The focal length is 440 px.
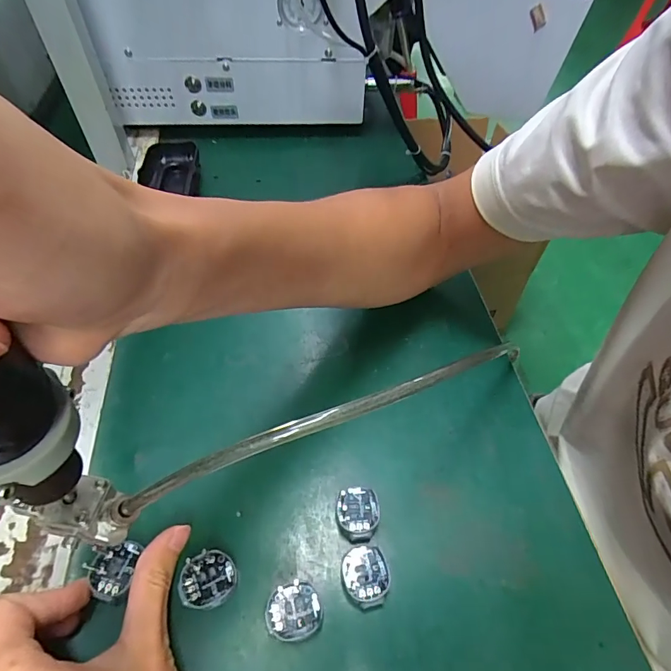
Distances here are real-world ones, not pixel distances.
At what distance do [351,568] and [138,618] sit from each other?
106 millimetres

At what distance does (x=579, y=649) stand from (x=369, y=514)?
4.74 inches

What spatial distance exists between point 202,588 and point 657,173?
302mm

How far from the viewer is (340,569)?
236mm

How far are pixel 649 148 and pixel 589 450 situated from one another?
0.254 metres

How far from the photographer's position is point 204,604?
0.221 m

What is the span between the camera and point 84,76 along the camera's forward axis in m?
0.396

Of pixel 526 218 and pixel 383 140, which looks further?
pixel 383 140

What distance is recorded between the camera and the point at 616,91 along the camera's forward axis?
206mm

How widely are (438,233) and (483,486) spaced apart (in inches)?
6.34

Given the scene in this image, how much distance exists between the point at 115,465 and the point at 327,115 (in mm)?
420

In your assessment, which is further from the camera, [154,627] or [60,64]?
[60,64]

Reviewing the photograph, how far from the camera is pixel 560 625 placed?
8.83 inches

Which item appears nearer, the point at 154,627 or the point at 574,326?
the point at 154,627

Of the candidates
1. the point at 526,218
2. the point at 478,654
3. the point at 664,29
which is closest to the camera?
the point at 664,29

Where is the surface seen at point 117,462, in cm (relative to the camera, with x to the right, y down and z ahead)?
(-13.7, 8.0, 27.5)

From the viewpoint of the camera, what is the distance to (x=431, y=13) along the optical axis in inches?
18.98

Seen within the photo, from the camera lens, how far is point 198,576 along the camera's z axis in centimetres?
23.0

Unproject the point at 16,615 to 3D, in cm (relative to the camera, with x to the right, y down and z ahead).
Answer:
(-13.8, 12.1, 18.9)

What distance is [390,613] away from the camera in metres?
0.230

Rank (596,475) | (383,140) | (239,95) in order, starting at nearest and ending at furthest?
1. (596,475)
2. (239,95)
3. (383,140)

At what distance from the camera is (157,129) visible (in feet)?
1.685

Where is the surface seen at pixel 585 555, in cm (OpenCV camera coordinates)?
(14.0, 12.3, 24.4)
